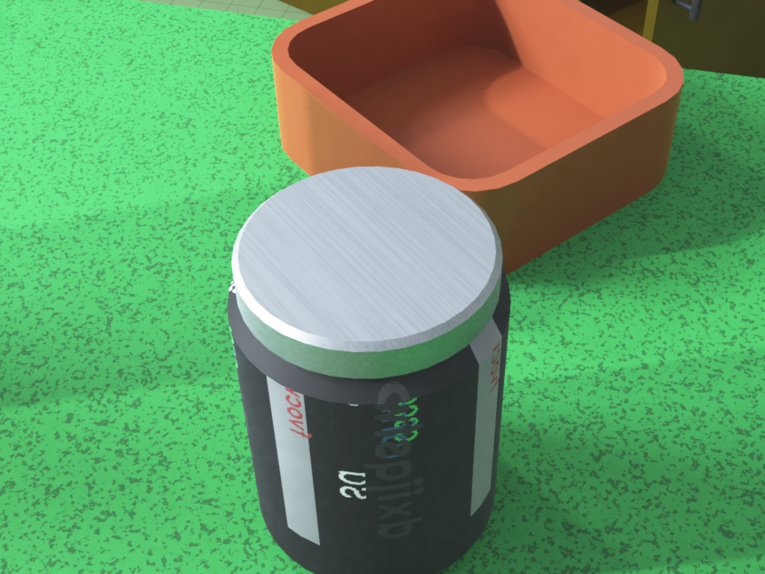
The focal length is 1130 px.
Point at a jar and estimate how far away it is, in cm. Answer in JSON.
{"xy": [371, 368], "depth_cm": 30.9}
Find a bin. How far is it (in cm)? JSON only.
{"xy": [484, 106], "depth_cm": 58.4}
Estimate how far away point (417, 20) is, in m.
0.594
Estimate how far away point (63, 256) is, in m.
0.513
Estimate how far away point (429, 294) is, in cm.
31.7
